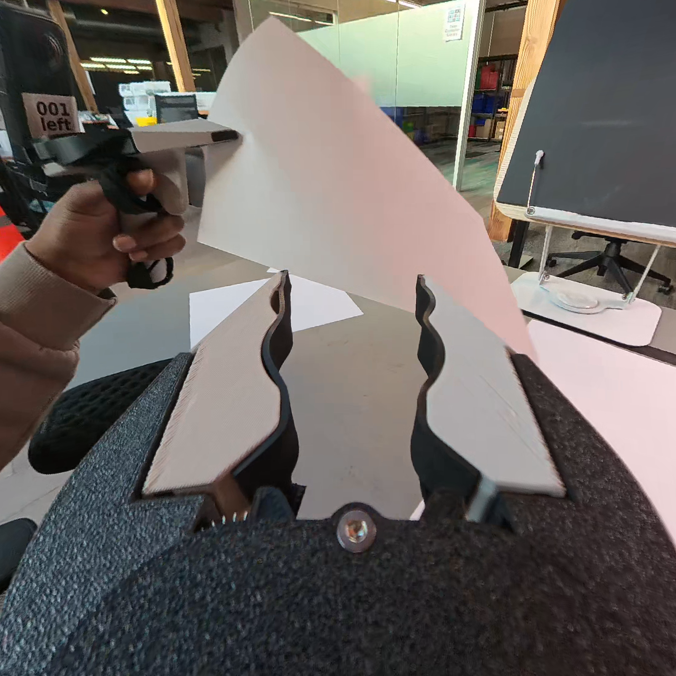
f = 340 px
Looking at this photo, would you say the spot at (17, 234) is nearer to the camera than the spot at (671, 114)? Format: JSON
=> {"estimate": false}
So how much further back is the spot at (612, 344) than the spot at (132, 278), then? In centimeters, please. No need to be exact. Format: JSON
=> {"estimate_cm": 17}
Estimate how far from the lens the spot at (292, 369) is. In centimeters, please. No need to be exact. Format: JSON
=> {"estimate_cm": 48}
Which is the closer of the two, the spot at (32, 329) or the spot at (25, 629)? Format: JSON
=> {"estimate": "spot at (25, 629)"}
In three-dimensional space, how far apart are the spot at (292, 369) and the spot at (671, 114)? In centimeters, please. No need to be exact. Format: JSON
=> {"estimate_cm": 60}
